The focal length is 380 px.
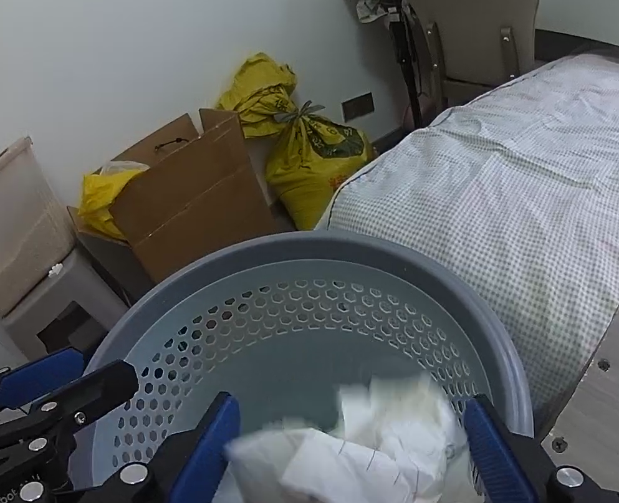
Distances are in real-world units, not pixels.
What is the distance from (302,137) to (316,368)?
39.92 inches

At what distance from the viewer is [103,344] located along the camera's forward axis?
0.234m

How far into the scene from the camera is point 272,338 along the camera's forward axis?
1.042ft

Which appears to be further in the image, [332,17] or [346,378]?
[332,17]

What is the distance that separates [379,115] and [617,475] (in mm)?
1687

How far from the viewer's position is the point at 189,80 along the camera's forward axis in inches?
42.96

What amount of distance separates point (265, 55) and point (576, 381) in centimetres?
126.5

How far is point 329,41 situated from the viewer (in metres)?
1.319

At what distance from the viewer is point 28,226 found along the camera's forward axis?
703 mm

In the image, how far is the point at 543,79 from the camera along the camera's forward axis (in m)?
0.737

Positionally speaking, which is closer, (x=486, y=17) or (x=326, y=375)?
(x=326, y=375)

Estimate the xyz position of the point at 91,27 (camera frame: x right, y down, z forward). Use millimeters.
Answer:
(-648, -668, 842)

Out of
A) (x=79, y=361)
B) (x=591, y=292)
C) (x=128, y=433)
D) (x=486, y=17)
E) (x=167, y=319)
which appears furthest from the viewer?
(x=486, y=17)

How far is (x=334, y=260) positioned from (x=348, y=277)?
0.050ft

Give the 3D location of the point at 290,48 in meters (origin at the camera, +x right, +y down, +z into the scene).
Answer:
(-0.086, -0.734, 1.247)

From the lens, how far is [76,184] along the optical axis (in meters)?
0.999

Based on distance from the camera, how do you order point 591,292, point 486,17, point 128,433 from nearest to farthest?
point 128,433 < point 591,292 < point 486,17

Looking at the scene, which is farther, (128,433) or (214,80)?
(214,80)

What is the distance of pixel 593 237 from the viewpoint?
33.9 cm

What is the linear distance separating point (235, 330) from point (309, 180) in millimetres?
968

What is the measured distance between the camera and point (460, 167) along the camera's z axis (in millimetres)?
494

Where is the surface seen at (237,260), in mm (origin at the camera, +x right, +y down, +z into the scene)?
(-52, 6, 276)

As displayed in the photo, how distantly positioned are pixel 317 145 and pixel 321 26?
1.671ft
